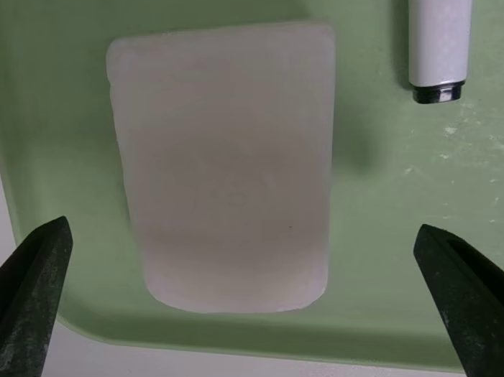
the white soap bar est. width: 5.8 centimeters
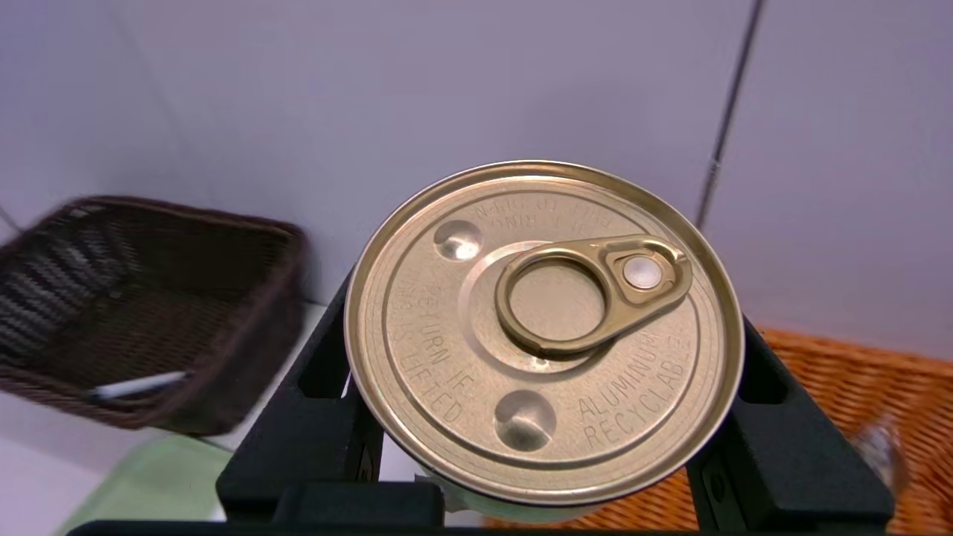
the can est. width: 6.5 centimeters
